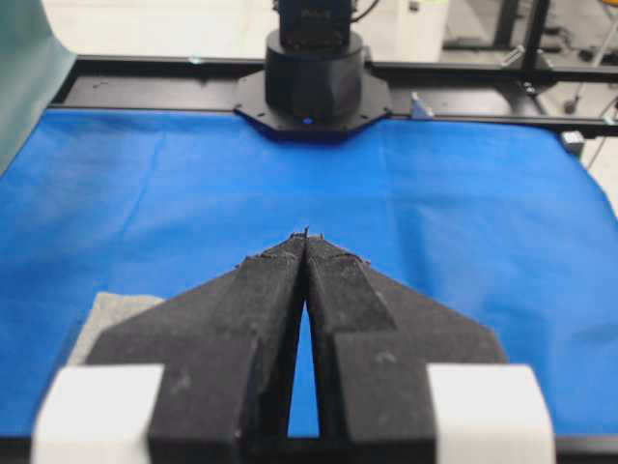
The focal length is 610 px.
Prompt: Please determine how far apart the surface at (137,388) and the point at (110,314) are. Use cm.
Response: 44.1cm

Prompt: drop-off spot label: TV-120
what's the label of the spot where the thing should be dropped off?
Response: it should go to TV-120.

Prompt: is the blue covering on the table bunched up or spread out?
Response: spread out mostly flat

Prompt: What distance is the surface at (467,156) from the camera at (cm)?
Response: 73.9cm

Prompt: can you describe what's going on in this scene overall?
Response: a gripper with dark fingers and white parts on both sides is pointing out over a table covered in blue. there's a greyish beige item on the left, partly hidden by the gripper, and a black round base stands at the back. the middle of the table looks clear.

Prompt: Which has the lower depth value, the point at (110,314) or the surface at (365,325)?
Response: the surface at (365,325)

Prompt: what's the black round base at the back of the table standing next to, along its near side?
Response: it's next to the blue sheet that covers the table.

